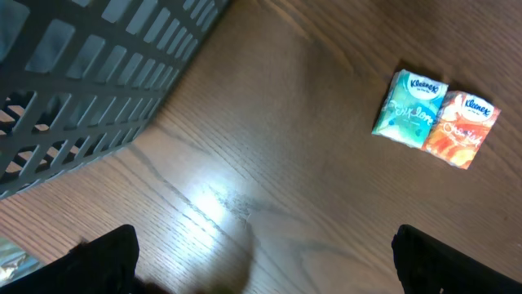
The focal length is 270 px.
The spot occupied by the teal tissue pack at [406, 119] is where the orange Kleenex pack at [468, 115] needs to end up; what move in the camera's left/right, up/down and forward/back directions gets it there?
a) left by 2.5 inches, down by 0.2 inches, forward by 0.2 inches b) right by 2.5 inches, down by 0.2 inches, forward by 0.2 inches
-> a)
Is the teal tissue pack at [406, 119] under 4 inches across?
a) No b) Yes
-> b)
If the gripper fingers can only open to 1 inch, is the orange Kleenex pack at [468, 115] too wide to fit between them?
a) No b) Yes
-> b)
